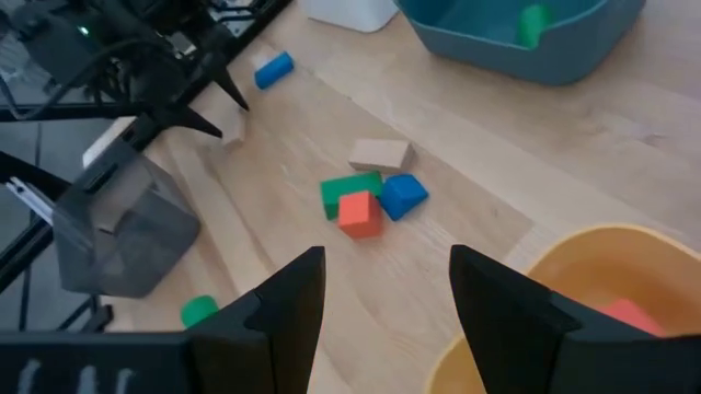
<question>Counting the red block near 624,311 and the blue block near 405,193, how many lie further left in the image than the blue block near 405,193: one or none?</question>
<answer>none</answer>
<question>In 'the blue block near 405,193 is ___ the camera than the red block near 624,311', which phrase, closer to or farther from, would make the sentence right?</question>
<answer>farther from</answer>
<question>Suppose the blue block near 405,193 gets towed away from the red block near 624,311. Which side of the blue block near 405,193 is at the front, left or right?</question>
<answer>left</answer>
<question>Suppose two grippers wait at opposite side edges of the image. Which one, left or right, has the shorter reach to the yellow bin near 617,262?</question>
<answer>right</answer>
